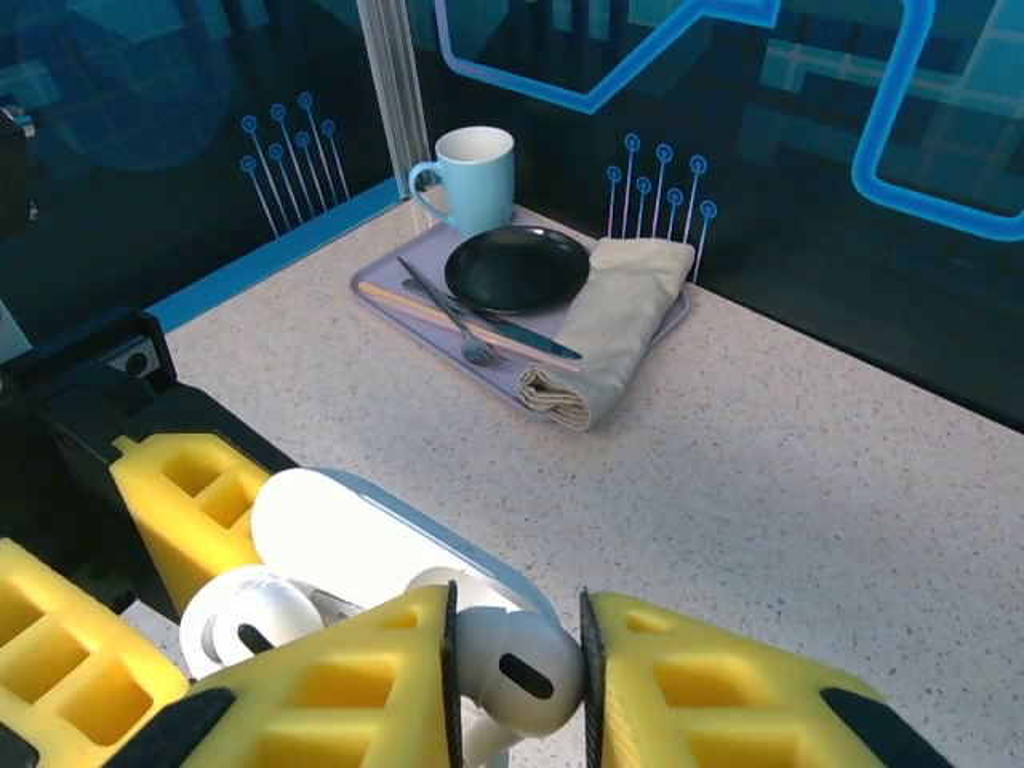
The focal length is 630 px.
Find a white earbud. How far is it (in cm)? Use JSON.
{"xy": [512, 672], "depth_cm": 8.2}
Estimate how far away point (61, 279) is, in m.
0.62
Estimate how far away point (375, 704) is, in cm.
7.1
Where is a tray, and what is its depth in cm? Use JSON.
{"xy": [372, 276], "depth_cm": 68.1}
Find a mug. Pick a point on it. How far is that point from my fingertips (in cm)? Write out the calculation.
Where the fingertips would meet: at (523, 623), depth ≈ 9.3 cm
Mug: at (477, 176), depth ≈ 64.8 cm
Ahead = object depth − fingertip depth = 64.8 − 9.3 = 55.5 cm
Right of the fingertips ≈ -3.9 cm
Down from the fingertips ≈ -25.6 cm
Total distance = √(ahead² + right² + down²) = √(55.5² + (-3.9)² + (-25.6)²) = 61.2 cm
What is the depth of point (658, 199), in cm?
62.8
